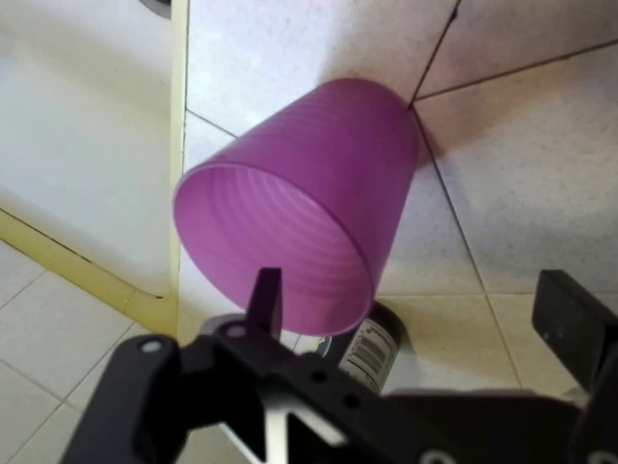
Q1. Distance of the purple cup at pixel [338, 174] from camera < 200 millimetres?
A1. Yes

Q2. I'm trying to figure out if pixel [80, 19] or pixel [479, 296] is closer to the camera. Which?
A2. Pixel [479, 296]

Q3. How far off is pixel [152, 248] from whoever took this picture? [millimetres]
A3. 479 millimetres

Q4. depth of pixel [231, 42]
[millimetres]
A4. 213 millimetres

Q5. Kindly provide the distance between the purple cup at pixel [338, 174] and pixel [190, 44]. [millimetres]
A5. 128 millimetres

Q6. Who's closer to the camera, pixel [190, 44] or pixel [85, 220]?
A6. Pixel [190, 44]

